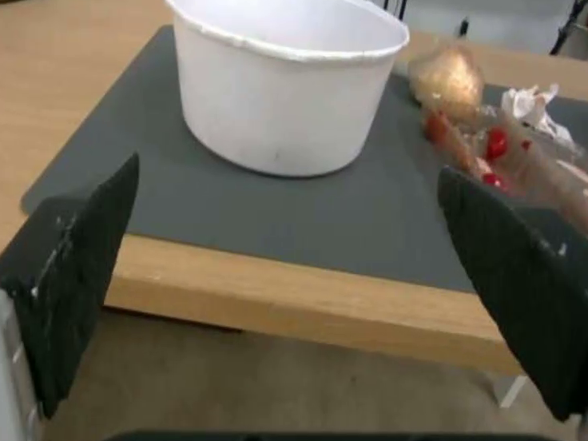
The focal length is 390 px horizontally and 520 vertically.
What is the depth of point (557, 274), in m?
0.079
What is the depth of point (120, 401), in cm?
101.0
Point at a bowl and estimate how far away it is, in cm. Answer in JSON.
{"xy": [281, 70], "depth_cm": 28.3}
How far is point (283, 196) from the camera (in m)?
0.325
